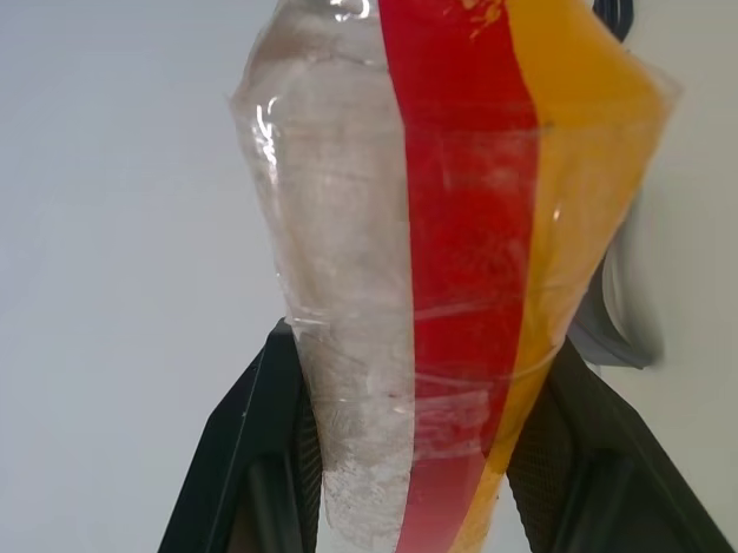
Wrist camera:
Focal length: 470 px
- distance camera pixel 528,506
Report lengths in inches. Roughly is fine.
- 3 inches
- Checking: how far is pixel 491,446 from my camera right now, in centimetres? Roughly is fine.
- 7 centimetres
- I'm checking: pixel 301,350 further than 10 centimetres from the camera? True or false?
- False
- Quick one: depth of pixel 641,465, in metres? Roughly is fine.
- 0.06 metres
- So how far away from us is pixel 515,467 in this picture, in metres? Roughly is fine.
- 0.07 metres
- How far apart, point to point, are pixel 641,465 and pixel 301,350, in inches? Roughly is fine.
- 2 inches
